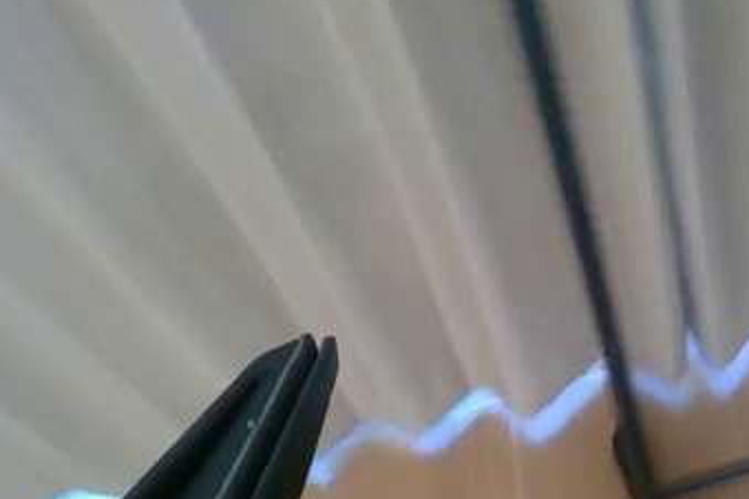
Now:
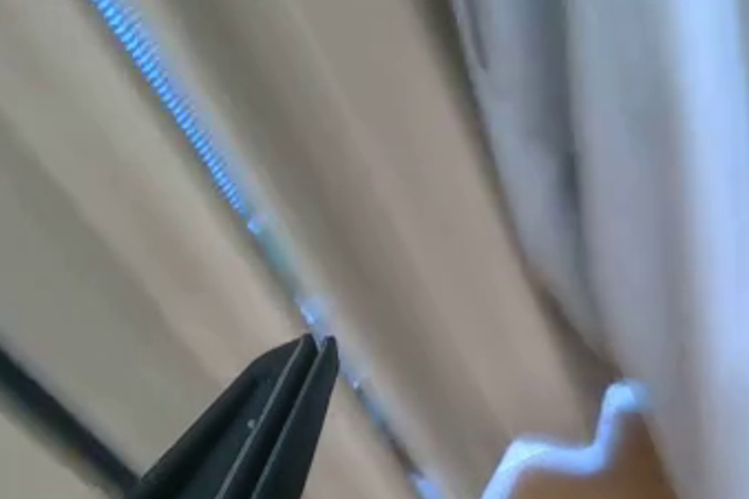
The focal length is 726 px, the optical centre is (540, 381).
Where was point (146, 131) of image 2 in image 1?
out of view
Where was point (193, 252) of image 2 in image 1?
[583, 49]
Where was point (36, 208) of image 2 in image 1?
out of view
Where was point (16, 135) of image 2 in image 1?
out of view
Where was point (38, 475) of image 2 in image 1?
[387, 244]
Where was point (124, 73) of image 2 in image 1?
out of view
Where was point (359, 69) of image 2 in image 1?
out of view
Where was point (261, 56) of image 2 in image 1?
out of view
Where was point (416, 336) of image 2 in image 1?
[733, 177]
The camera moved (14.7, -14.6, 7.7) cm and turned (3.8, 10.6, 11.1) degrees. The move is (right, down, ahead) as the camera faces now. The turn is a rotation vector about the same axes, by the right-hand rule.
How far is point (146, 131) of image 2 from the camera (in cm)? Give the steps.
Same point in image 1: out of view, so can't triangulate
Depth ≈ 51.3 cm
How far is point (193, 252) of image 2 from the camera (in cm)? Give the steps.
Same point in image 1: (583, 49)
Lens distortion: small
With the camera's turn undone = (583, 49) rotated by (-3.8, -10.6, -11.1) degrees = (390, 112)
Disparity in x = 390 - 193 = 197 px
Pixels from centre = 390 - 540 = -150 px
Depth = (focal length × move right - pixels from centre × move ahead) / disparity = (726 × 14.7 - (-150) × 7.7) / 197 = (10672.2 - (-1155)) / 197 = 11827.2 / 197 = 60.0 cm
